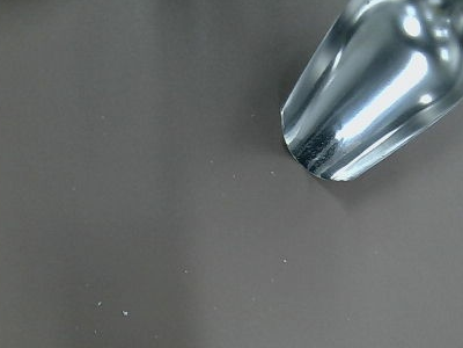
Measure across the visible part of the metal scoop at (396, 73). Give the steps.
True span: about 9.6 cm
Edges: (331, 25), (448, 111)
Apparent span = sqrt((448 - 331)^2 + (111 - 25)^2) = 145 px
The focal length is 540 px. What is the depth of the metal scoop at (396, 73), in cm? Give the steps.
Distance from the camera = focal length * true span / apparent span = 540 * 9.6 / 145 = 35.8 cm
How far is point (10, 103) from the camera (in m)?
0.38
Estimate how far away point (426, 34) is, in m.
0.35
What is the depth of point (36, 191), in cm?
37.8
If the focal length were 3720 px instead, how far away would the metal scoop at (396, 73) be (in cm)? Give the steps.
Distance from the camera = focal length * true span / apparent span = 3720 * 9.6 / 145 = 246.3 cm
